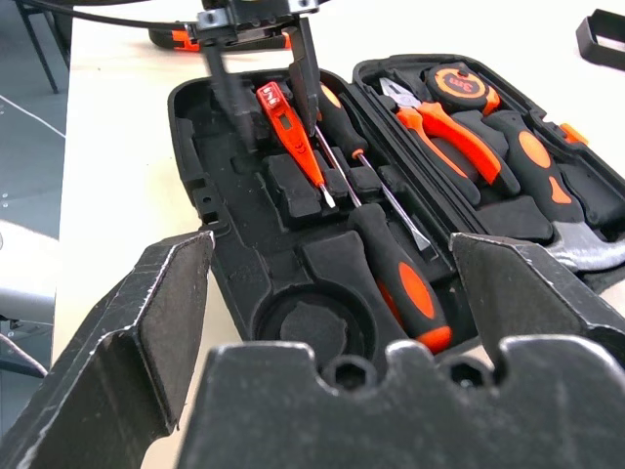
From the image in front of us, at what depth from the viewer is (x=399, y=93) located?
327mm

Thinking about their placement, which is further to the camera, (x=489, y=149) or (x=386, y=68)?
(x=386, y=68)

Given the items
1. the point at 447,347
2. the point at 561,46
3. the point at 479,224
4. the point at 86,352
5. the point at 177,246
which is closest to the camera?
the point at 86,352

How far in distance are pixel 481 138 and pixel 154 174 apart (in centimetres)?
24.3

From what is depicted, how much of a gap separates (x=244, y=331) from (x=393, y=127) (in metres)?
0.186

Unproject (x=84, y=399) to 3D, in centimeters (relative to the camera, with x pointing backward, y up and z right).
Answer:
(-5.3, -2.3, -3.1)

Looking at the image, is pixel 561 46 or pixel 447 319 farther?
pixel 561 46

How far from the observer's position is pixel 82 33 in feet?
1.226

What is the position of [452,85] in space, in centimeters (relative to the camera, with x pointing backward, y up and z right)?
(-33.8, 13.0, 12.8)

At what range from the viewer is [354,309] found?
0.200 metres

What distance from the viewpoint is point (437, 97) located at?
328 millimetres

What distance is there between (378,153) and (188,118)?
141mm

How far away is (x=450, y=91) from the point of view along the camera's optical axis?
13.06 inches

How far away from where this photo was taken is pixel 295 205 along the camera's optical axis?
23.7 centimetres

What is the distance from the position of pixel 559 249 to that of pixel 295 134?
0.607 feet

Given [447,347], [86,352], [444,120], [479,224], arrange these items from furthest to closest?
[444,120], [479,224], [447,347], [86,352]

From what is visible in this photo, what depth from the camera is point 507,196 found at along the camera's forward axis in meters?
0.268

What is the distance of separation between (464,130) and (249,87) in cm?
16.8

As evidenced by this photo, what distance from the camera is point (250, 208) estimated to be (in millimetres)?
243

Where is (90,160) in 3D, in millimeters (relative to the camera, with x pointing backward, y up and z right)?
(-268, 51, -153)

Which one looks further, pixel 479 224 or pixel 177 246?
pixel 479 224

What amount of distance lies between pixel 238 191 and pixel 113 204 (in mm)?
81

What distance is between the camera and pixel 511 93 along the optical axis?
34.6 centimetres
